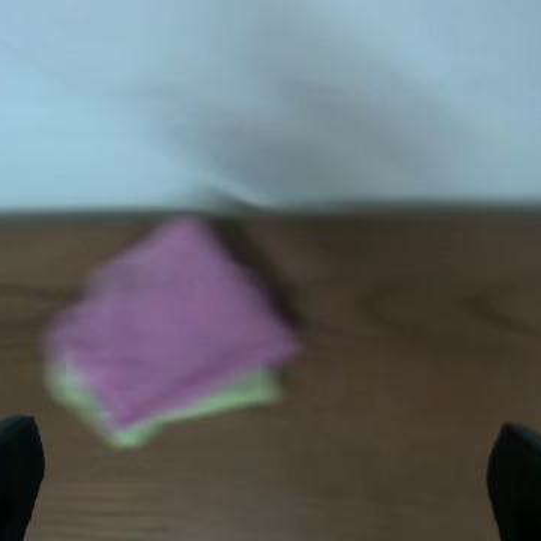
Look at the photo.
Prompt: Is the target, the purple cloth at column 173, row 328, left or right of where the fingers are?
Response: left

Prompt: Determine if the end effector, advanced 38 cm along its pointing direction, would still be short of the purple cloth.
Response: no

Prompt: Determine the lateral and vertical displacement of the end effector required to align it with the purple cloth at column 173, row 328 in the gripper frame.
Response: 6.9 cm to the left / 13.5 cm down

